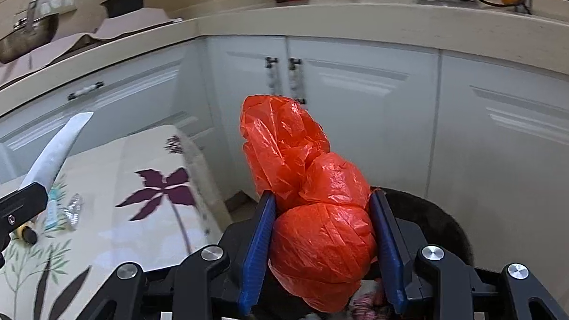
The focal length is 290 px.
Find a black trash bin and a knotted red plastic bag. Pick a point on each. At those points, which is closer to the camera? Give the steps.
Black trash bin: pixel (276, 312), depth ≈ 31.9 cm
Knotted red plastic bag: pixel (284, 140), depth ≈ 12.6 cm
Depths: 12.6 < 31.9
Closer to the camera: knotted red plastic bag
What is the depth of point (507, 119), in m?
0.37
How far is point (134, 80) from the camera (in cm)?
71.3
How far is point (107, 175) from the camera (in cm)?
35.8
